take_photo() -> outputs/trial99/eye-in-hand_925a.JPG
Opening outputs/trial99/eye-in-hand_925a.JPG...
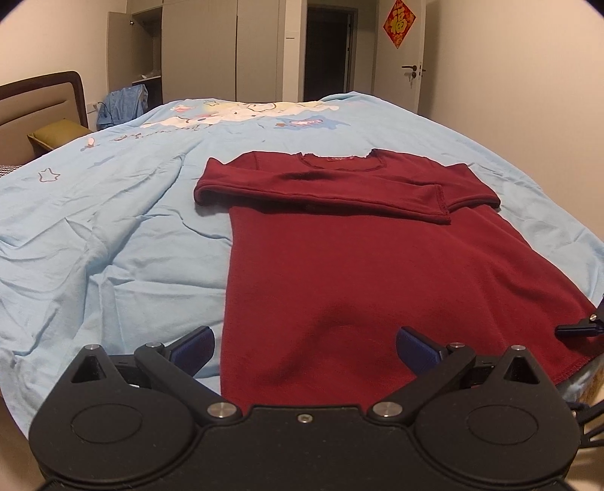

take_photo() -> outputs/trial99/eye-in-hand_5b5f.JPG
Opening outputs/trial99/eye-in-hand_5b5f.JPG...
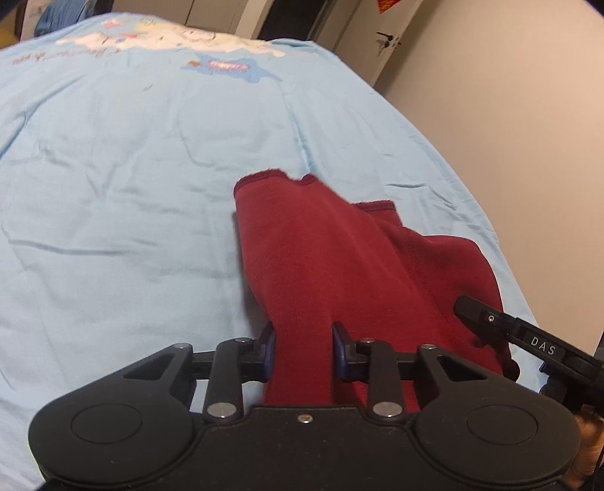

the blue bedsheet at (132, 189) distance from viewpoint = 20.8 centimeters
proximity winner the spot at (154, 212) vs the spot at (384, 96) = the spot at (154, 212)
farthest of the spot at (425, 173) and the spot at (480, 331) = the spot at (425, 173)
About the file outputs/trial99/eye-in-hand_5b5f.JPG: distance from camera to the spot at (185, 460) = 4.2 centimeters
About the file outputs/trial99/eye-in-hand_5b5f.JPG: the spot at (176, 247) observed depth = 19.5 centimeters
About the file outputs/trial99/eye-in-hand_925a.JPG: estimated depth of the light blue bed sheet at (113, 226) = 26.3 centimeters
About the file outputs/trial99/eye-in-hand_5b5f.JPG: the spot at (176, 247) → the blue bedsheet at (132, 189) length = 7.8 centimeters
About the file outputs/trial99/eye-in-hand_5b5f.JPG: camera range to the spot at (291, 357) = 13.3 centimeters
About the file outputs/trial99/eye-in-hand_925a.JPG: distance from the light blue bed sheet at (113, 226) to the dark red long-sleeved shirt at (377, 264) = 28.7 centimeters
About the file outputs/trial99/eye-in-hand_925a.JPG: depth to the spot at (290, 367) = 17.6 centimeters
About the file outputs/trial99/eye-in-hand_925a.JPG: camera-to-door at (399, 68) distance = 201.8 centimeters
